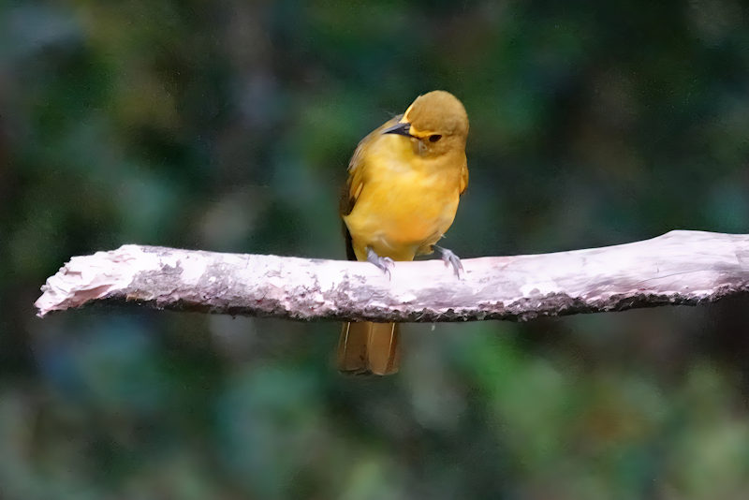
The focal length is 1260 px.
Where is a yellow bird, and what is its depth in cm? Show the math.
Position in the image: (402, 208)
Opposite edges: (357, 374), (438, 90)
Size in the image = √((438 − 357)² + (374 − 90)²) = 295 px
Actual size ≈ 16.2 cm
Distance = focal length × actual size / size in the image = 1260 × 16.2 / 295 = 69.2 cm
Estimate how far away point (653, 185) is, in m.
0.805
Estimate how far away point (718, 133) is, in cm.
79.7
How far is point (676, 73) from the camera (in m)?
0.787
